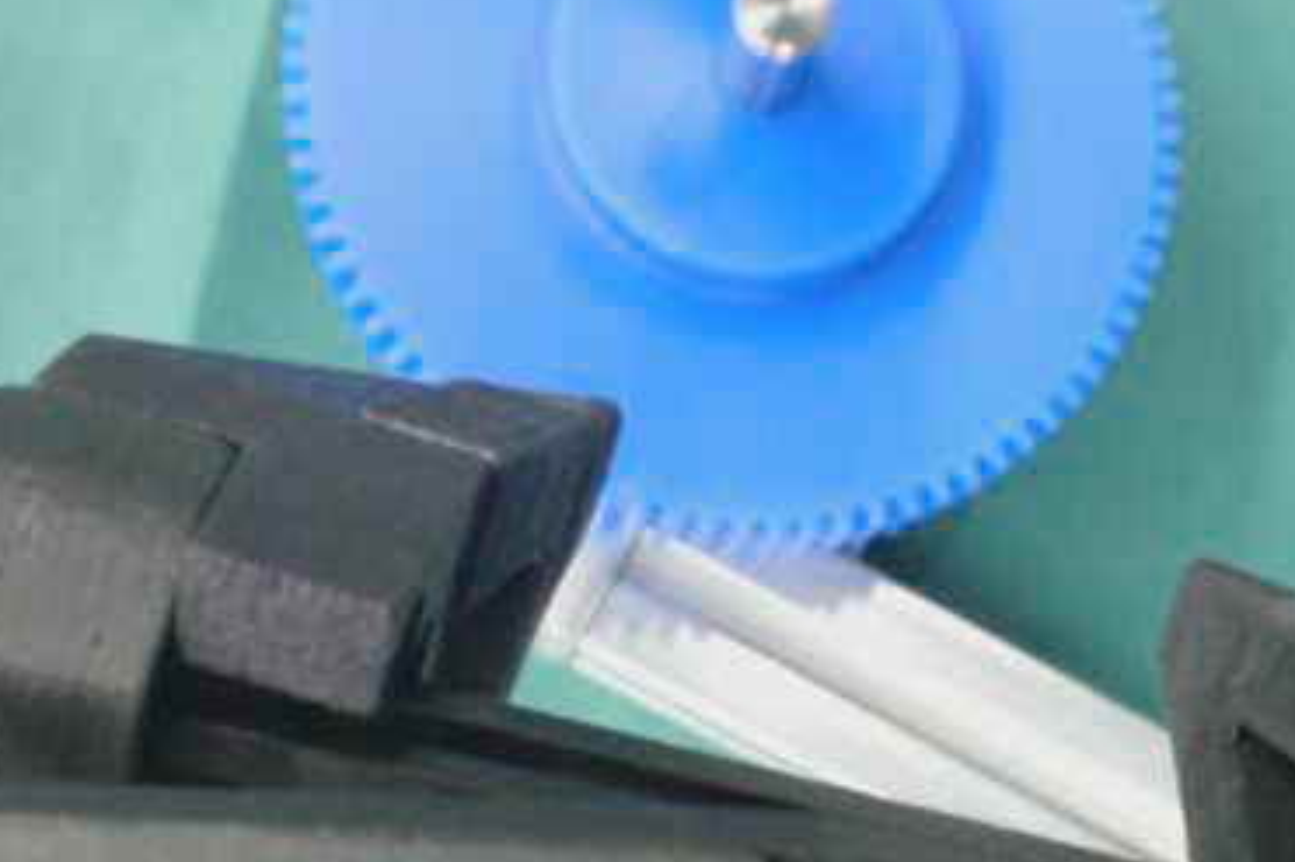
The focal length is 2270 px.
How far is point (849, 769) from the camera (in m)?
0.302
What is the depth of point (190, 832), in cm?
9.6
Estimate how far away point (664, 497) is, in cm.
28.3
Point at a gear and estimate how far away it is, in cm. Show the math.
Pixel: (759, 127)
Endpoints: (298, 177), (1174, 177)
Size in the image = 1174 - 298 = 876 px
True size: about 11.3 cm
Depth = focal length * true size / size in the image = 2270 * 11.3 / 876 = 29.3 cm
